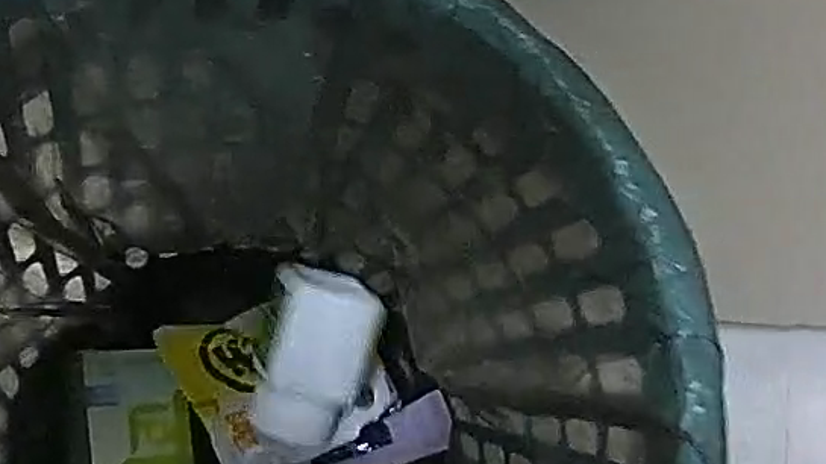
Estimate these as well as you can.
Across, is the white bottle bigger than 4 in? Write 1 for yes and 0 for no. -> 0
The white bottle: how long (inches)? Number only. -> 3.2
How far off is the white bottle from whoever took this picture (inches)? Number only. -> 14.7
